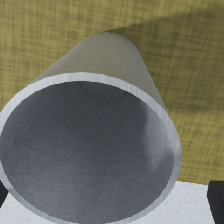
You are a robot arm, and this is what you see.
To bring the tool in line with the cup near 89,138, nudge it left.
In the pointing direction, the distance still to close between the jaws and the cup near 89,138 is 0.043 meters.
